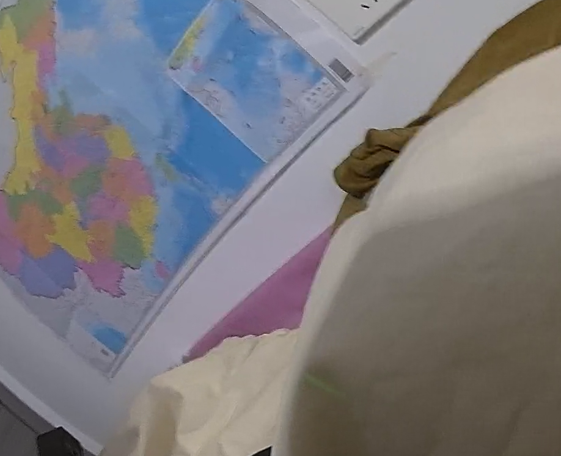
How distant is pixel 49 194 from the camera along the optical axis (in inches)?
23.60

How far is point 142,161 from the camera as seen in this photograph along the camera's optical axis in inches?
20.19

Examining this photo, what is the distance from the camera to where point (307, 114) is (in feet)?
1.374

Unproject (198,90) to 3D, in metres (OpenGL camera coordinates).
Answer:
(-0.105, 0.170, -0.438)

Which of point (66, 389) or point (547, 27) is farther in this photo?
point (66, 389)

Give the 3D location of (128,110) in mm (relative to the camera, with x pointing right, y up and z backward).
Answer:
(-214, 166, -476)

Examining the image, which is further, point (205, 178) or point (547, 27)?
point (205, 178)

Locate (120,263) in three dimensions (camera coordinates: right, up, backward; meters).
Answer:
(-0.291, -0.051, -0.639)

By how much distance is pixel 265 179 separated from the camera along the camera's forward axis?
0.477 m

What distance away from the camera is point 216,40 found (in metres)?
0.400

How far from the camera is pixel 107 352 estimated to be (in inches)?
32.68

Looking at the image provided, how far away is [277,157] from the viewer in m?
0.457

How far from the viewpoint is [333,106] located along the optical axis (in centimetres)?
40.6

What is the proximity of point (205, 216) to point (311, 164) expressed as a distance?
17.6 cm

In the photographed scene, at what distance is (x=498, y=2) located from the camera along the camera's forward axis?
0.284 m

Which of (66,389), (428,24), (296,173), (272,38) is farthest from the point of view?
(66,389)

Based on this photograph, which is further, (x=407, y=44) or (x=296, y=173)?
(x=296, y=173)

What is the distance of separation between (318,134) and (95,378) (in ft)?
3.049

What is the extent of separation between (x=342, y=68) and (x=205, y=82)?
0.163 metres

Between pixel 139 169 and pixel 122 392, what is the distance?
0.720 metres

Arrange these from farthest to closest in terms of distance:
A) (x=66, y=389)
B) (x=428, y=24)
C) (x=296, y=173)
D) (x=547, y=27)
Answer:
(x=66, y=389) → (x=296, y=173) → (x=428, y=24) → (x=547, y=27)

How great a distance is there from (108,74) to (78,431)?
4.865 feet

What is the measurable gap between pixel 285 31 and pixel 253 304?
39.8 centimetres
